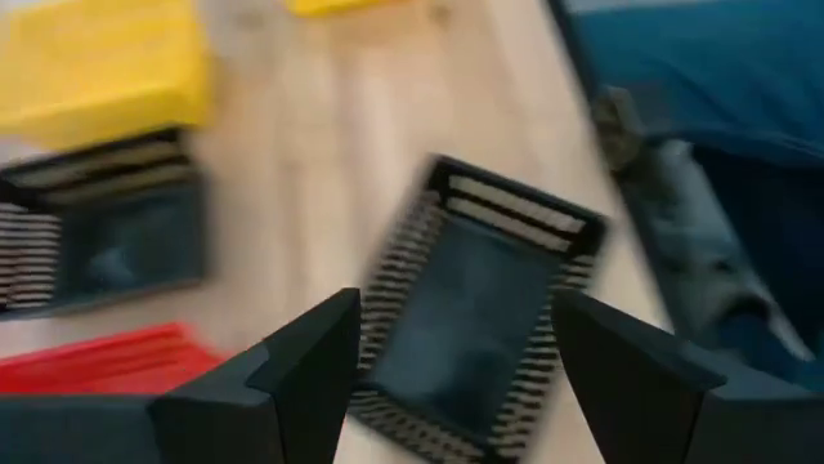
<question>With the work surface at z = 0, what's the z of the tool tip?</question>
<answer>approximately 0.162 m</answer>
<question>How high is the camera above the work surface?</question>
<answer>approximately 0.272 m</answer>
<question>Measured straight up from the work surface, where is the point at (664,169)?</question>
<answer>approximately 0.040 m</answer>
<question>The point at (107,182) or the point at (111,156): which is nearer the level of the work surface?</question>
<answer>the point at (107,182)</answer>
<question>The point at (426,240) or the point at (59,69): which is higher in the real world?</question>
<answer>the point at (59,69)</answer>
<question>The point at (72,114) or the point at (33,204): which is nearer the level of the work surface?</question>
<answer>the point at (33,204)</answer>
